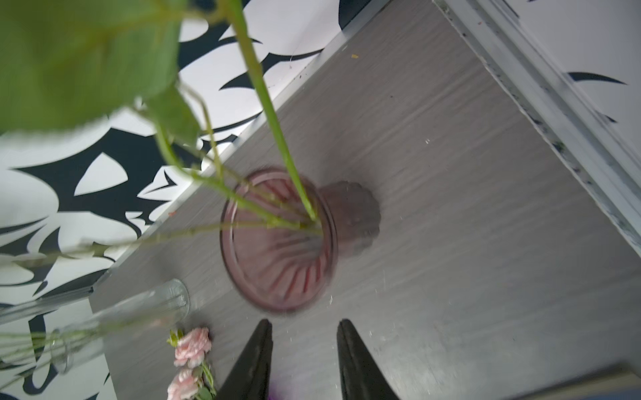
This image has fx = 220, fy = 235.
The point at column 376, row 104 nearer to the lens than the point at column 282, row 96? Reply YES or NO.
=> YES
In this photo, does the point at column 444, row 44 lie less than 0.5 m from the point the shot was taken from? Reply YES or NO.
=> YES
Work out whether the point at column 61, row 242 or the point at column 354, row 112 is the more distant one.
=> It would be the point at column 61, row 242.
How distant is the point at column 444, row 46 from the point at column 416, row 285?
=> I'd say 0.304 m.
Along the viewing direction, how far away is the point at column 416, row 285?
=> The point at column 416, row 285 sits about 0.311 m away.
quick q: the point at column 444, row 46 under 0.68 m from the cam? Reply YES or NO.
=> YES
